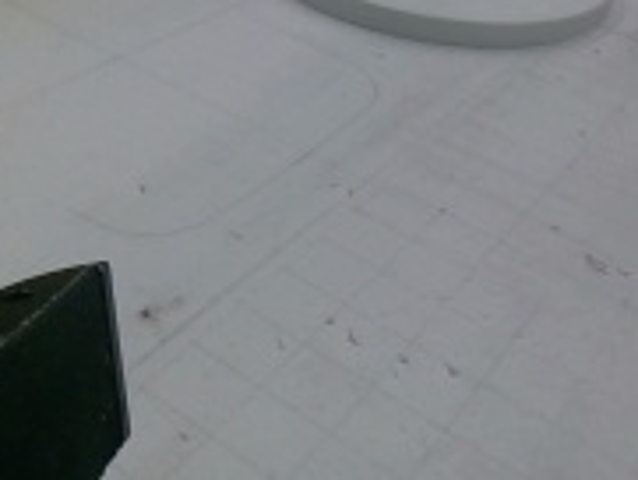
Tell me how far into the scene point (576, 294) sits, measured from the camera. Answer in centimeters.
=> About 24.3 centimeters
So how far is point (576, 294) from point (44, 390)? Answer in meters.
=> About 0.199 meters
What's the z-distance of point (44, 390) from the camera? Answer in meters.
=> About 0.078 meters
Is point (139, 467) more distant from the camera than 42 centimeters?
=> No
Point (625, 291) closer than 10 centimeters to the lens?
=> No
